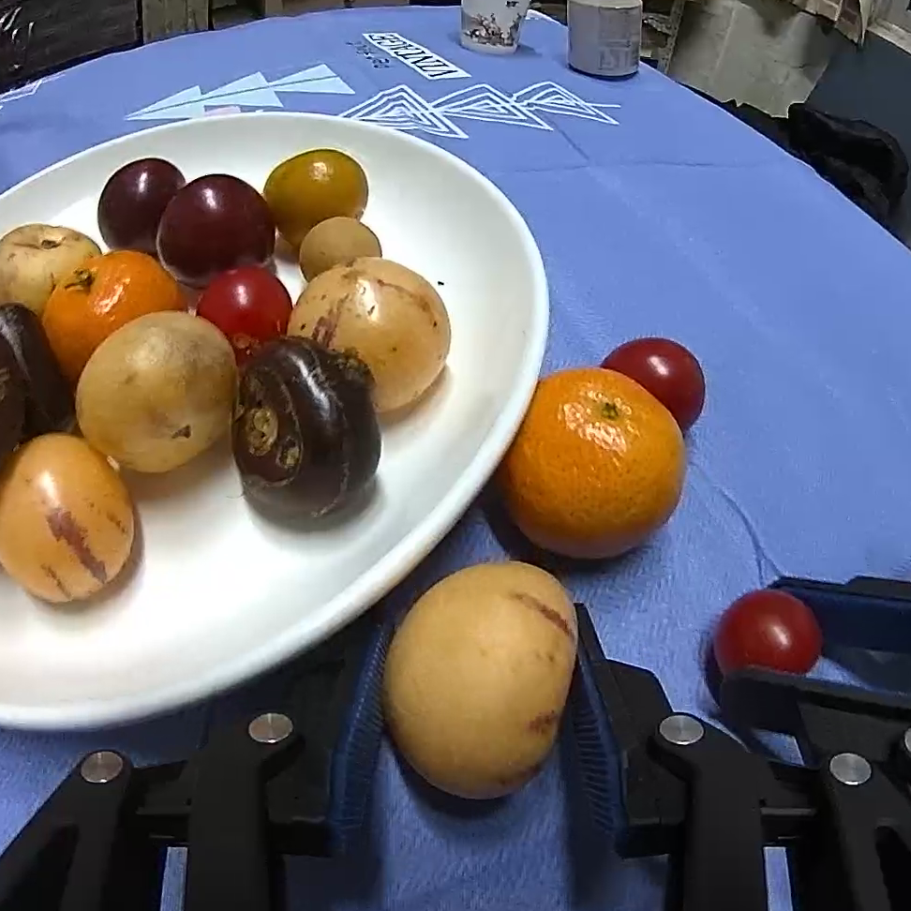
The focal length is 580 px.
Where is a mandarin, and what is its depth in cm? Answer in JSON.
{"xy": [593, 462], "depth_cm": 12.2}
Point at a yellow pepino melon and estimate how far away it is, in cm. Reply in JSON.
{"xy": [481, 680], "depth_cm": 8.8}
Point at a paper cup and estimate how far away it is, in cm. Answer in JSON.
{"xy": [497, 10], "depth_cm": 38.4}
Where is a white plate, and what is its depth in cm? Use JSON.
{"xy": [467, 231], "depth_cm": 18.7}
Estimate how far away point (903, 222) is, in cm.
95.4
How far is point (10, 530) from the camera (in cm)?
9.4
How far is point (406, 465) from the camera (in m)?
0.14
